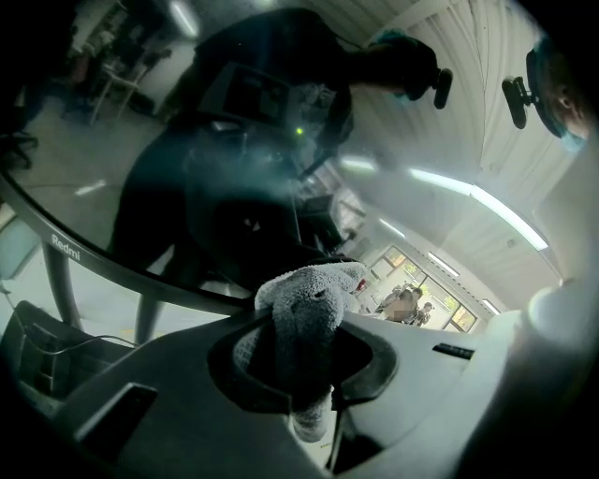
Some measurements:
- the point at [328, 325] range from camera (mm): 77
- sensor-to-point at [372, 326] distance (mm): 71
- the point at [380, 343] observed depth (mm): 55
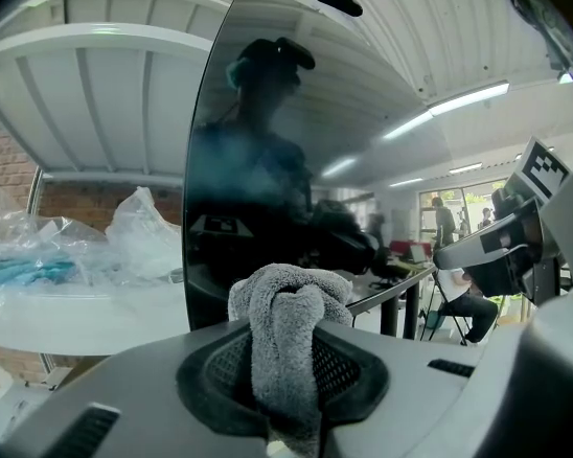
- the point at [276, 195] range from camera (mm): 120
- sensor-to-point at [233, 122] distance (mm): 95
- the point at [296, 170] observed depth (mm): 127
